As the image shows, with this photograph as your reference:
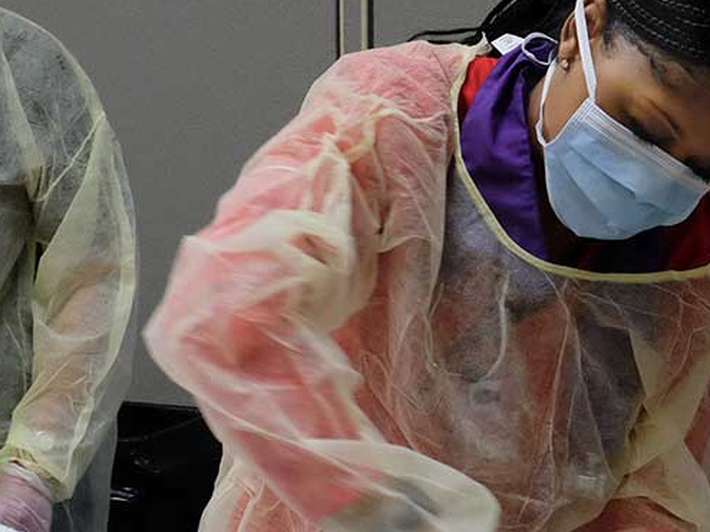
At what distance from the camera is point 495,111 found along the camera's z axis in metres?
1.41

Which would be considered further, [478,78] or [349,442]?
[478,78]

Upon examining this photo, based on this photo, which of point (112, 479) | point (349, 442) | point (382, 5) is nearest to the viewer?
point (349, 442)

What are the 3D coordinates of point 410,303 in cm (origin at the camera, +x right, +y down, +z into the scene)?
(5, 3, 136)

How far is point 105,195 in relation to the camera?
6.36 feet

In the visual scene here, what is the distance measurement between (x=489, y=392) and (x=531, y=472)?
3.7 inches

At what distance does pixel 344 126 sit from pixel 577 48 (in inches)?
8.6

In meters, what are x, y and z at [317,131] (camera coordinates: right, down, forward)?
(-0.03, -0.12, 1.33)

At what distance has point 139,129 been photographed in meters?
2.99

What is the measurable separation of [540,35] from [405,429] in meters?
0.42

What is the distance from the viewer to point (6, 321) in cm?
194

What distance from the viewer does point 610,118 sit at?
132cm

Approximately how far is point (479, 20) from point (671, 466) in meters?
1.53

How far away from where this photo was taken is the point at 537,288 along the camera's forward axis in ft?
4.55

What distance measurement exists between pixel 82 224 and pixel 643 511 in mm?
831

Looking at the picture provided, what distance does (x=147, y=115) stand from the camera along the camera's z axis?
2986 millimetres

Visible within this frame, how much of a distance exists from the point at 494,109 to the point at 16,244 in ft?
2.58

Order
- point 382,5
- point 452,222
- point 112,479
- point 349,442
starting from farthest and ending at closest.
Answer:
point 382,5, point 112,479, point 452,222, point 349,442

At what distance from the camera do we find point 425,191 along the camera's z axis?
4.46ft

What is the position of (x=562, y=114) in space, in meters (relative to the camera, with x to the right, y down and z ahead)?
(0.19, -0.14, 1.37)

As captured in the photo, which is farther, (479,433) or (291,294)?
(479,433)

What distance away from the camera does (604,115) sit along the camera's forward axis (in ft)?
4.33

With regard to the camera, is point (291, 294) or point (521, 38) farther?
point (521, 38)
